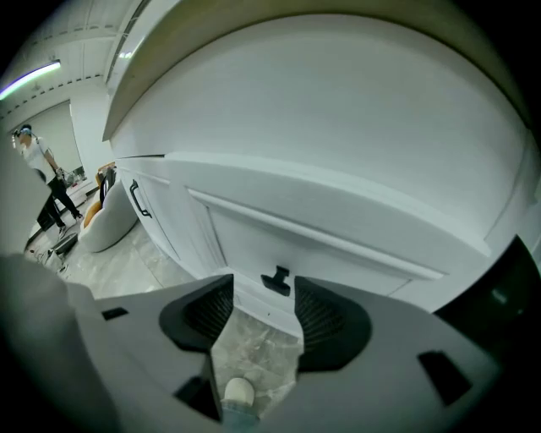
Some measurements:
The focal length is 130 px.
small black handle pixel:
<277, 281>
